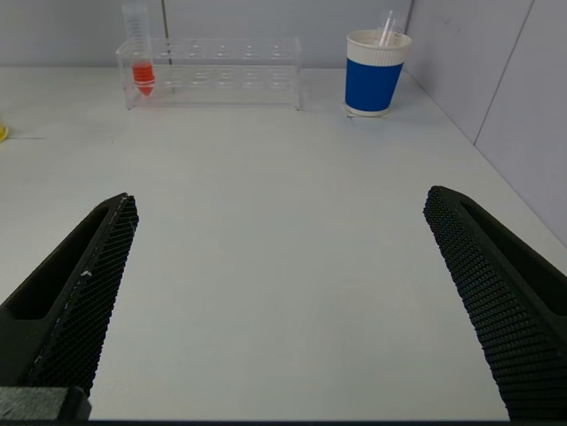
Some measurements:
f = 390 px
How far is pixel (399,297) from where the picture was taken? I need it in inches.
11.1 in
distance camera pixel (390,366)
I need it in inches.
9.3 in
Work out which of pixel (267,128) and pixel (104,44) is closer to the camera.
Pixel (267,128)
